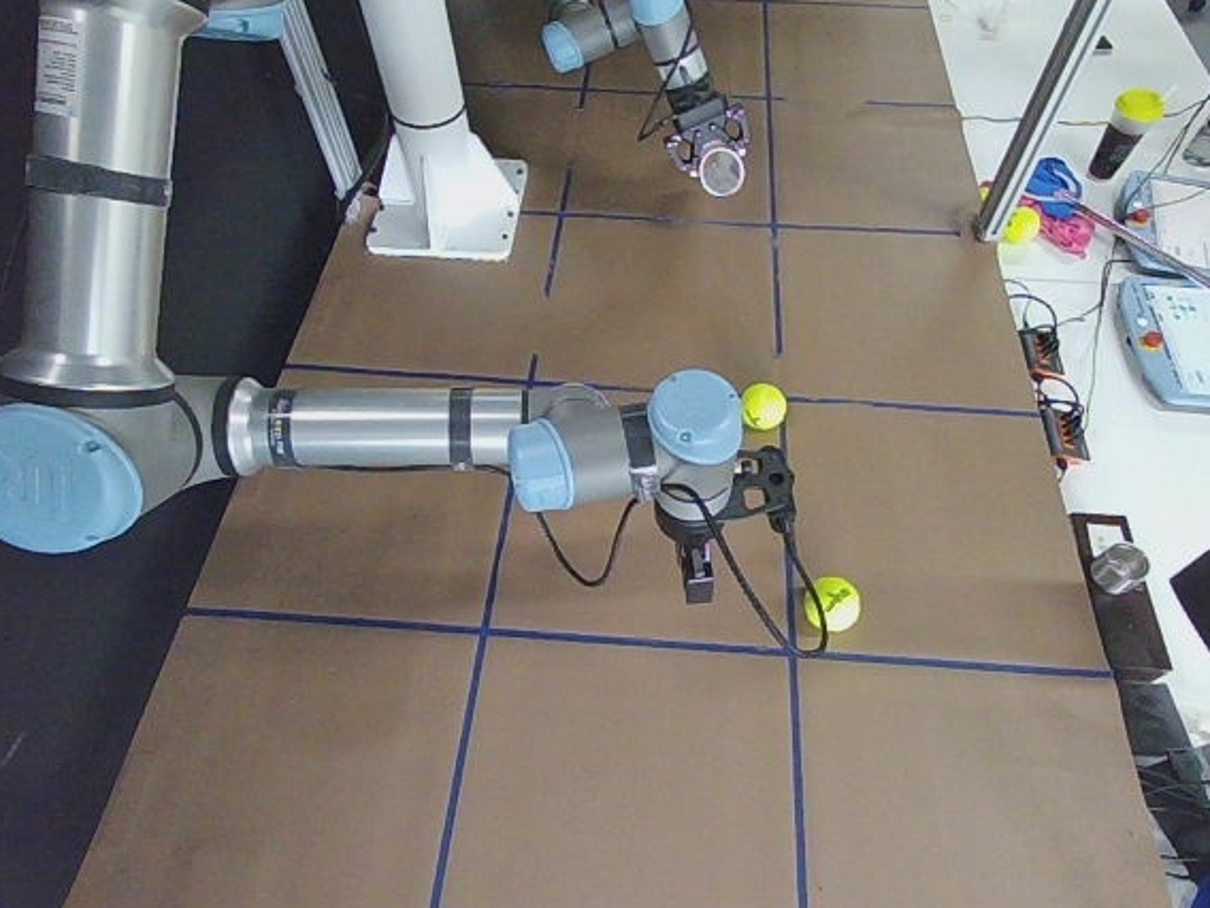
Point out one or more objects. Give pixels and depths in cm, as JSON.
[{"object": "white pedestal column with base", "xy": [442, 195], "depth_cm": 137.2}, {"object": "dark bottle with yellow lid", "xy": [1134, 109], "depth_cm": 156.2}, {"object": "small metal cup", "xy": [1117, 570], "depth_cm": 107.6}, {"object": "pink and blue cloth pile", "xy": [1055, 188], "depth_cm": 164.1}]
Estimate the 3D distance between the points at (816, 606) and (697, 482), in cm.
42.4
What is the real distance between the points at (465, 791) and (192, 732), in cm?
34.5
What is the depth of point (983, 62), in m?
1.952
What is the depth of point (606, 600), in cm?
104.8
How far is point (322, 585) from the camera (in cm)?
105.8
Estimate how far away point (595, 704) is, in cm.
96.8
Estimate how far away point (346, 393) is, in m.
0.748
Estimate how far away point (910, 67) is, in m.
1.772
